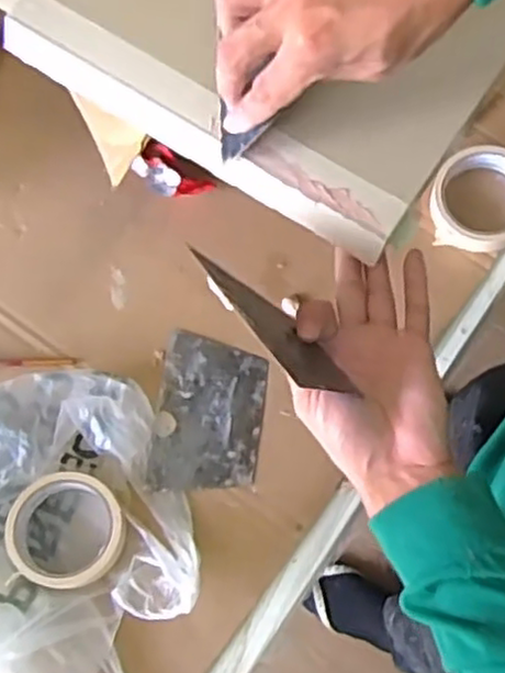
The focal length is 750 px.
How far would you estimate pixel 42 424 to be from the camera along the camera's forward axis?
0.677m

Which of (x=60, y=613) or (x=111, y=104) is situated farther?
(x=60, y=613)

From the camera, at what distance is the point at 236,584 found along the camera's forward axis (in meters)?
0.633

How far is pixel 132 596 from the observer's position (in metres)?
0.610

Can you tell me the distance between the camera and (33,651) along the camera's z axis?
1.958 feet

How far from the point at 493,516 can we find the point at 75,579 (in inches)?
14.42

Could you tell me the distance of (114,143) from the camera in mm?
654

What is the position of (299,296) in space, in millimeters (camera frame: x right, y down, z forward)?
(44, -36, 698)

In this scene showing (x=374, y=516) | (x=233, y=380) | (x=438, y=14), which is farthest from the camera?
(x=233, y=380)

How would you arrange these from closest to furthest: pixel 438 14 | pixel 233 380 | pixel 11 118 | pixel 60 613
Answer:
pixel 438 14, pixel 60 613, pixel 233 380, pixel 11 118

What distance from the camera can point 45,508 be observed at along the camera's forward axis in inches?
26.03

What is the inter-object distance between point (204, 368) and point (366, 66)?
0.335 meters

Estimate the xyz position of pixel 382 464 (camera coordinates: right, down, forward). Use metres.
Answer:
(0.078, 0.077, 0.440)

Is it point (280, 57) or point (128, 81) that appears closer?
point (280, 57)

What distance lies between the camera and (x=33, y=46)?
1.758ft

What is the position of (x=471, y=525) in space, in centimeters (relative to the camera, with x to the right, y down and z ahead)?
(12.4, 10.7, 41.3)

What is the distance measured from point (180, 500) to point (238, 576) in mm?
84

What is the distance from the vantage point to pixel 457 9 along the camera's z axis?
391 millimetres

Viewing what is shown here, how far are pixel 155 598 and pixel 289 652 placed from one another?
781mm

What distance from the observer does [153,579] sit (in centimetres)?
61.6

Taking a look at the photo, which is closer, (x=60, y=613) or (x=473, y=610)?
(x=473, y=610)

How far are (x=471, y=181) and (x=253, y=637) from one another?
45.5cm

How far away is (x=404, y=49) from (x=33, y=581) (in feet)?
1.611
